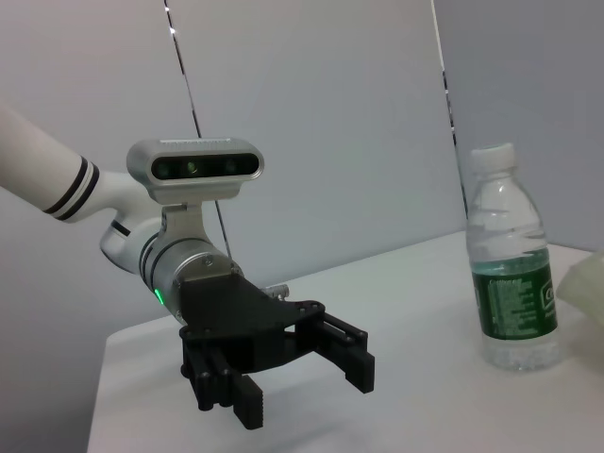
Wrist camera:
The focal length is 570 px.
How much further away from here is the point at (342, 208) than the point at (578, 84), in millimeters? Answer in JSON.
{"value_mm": 245}
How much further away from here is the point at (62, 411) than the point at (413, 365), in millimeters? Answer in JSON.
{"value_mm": 321}
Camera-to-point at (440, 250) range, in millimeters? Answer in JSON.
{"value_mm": 874}
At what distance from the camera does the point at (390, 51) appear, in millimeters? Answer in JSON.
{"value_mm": 880}
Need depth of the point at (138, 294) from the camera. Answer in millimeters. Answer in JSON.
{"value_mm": 833}
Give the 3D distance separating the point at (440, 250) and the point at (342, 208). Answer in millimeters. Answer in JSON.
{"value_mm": 164}
